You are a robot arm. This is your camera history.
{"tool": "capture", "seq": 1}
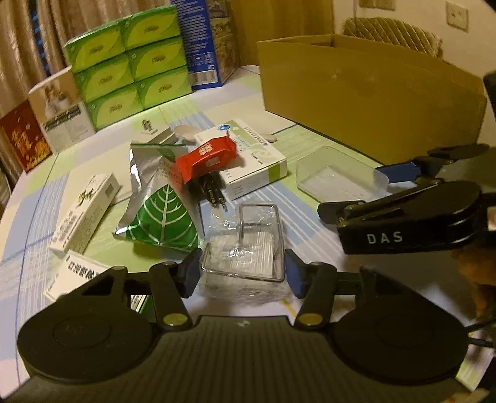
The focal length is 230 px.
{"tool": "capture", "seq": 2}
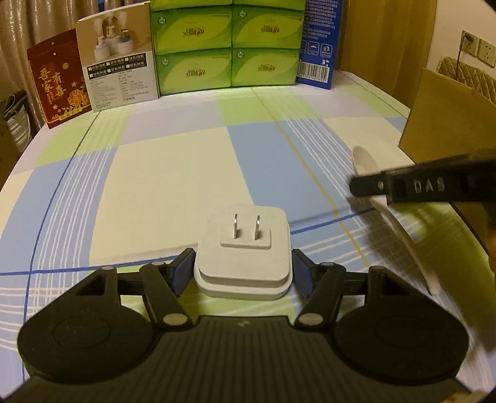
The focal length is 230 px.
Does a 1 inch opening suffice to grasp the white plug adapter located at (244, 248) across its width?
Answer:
no
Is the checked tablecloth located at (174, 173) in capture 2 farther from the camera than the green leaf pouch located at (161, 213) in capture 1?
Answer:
yes
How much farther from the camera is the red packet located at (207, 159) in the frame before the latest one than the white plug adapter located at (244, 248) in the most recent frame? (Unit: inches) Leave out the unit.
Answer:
4
